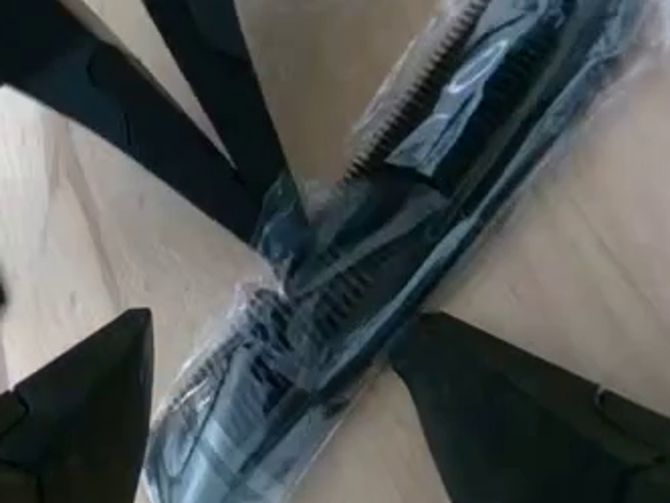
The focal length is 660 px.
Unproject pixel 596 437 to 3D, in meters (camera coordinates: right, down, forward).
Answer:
(0.025, 0.018, 0.070)

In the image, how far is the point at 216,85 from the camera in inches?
5.00

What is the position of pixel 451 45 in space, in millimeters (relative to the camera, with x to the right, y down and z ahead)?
(24, -43, 142)

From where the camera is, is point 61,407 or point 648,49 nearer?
point 61,407

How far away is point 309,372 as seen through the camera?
14.0 centimetres

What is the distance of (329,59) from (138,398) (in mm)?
97

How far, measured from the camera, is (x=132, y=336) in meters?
0.090

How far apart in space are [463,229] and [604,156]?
27mm

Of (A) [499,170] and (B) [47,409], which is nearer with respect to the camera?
(B) [47,409]

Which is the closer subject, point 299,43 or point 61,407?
point 61,407

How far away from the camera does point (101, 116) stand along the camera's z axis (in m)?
0.121

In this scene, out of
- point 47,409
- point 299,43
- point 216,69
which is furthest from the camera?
point 299,43

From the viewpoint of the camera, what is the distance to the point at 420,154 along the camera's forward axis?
138 mm

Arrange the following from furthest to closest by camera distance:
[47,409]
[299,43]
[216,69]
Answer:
[299,43], [216,69], [47,409]

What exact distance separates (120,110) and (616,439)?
9.7 cm

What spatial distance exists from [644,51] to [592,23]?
0.010 m

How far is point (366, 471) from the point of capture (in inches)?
5.39

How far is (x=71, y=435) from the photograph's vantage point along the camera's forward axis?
2.46 inches

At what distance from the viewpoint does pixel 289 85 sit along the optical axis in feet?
0.518

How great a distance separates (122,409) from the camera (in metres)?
0.081

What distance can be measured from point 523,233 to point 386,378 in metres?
0.039

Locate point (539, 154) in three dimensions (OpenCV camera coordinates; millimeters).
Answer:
(37, -18, 131)

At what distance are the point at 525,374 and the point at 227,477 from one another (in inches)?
3.16
